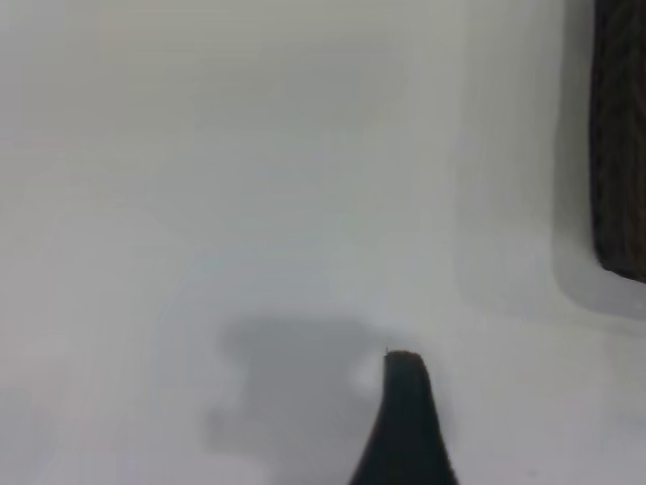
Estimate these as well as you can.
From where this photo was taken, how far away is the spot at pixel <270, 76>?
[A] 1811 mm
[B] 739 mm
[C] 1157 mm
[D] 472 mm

D

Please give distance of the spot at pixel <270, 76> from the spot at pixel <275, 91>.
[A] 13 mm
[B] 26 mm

A

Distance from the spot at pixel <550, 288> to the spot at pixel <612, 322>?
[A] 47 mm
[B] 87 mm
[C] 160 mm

A

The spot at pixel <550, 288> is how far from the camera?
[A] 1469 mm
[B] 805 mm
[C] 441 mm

C

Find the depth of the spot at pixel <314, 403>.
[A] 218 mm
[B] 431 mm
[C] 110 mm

B

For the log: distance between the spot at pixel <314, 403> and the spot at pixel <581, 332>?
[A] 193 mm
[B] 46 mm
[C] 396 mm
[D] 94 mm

A

